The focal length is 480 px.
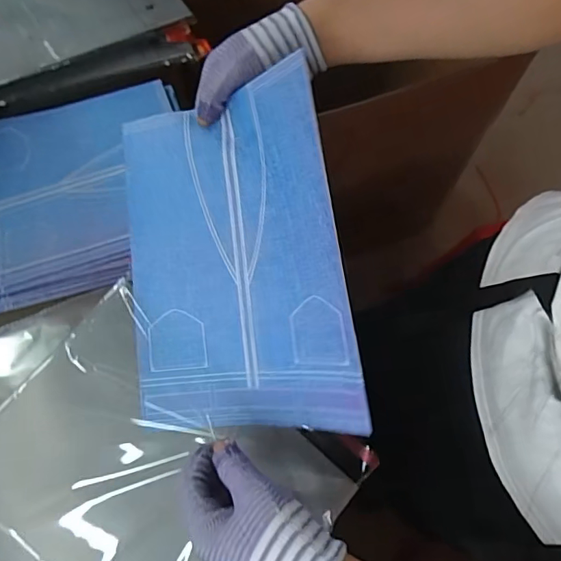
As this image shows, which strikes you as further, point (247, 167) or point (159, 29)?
point (159, 29)

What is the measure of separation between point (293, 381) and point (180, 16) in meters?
0.566

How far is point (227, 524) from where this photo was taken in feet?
1.017

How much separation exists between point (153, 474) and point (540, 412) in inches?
11.28

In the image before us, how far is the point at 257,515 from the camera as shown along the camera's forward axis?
1.000 ft

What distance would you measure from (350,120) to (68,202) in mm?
492

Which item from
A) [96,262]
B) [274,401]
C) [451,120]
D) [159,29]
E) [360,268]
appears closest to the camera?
[274,401]

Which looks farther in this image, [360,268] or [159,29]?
[360,268]

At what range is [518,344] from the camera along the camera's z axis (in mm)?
345

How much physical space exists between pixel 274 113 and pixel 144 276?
184 millimetres

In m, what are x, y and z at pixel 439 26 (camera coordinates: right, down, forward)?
(0.125, -0.199, 0.376)

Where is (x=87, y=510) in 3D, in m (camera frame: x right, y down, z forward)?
(-0.151, 0.180, 0.376)

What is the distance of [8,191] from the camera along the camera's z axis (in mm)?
569

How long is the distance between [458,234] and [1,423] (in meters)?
1.669

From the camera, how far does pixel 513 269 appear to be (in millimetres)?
382

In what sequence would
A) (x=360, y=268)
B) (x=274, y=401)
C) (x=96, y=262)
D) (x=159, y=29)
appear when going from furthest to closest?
(x=360, y=268)
(x=159, y=29)
(x=96, y=262)
(x=274, y=401)

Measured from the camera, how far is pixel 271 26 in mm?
385

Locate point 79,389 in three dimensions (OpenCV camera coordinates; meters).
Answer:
(-0.178, 0.096, 0.424)

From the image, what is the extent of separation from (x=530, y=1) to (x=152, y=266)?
14.32 inches

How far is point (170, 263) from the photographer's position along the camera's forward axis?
0.428m

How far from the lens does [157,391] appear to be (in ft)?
1.391

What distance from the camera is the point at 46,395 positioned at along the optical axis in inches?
16.75
